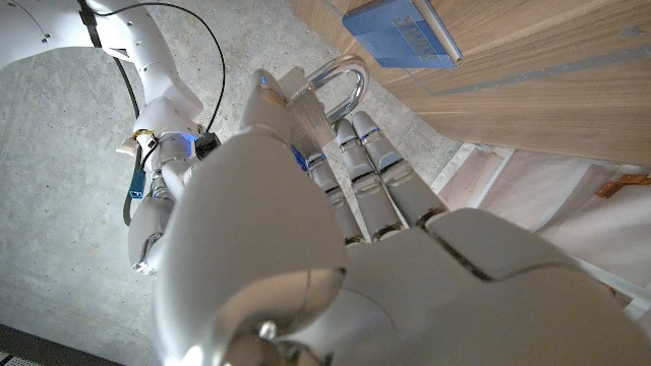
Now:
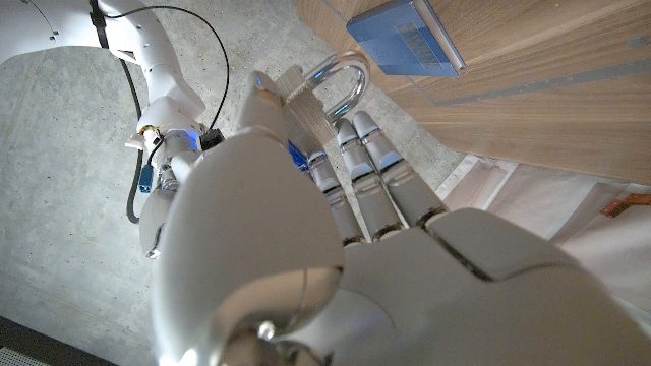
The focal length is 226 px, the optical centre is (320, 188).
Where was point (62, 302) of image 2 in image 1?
[69, 309]
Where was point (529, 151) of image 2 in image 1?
[525, 137]
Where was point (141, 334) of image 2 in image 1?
[151, 336]
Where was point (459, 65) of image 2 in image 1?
[456, 56]
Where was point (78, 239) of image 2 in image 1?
[82, 246]
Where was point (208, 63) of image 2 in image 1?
[202, 63]
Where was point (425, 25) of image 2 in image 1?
[423, 19]
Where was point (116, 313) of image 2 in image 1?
[124, 317]
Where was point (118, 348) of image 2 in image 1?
[128, 350]
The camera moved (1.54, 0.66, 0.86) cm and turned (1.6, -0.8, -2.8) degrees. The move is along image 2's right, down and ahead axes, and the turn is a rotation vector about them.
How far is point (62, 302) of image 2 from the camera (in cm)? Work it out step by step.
In image 1: (69, 309)
Lens distortion: small, but non-square pixels can throw off triangulation
Depth ≈ 96.3 cm
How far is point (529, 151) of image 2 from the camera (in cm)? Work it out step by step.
In image 1: (525, 137)
Lens distortion: small
Corrected for the turn = (525, 137) rotated by (-1.6, 0.8, 2.8) degrees = (532, 153)
Shift in x = 532 - 529 = 3 px, too small to triangulate
Depth ≈ 54.1 cm
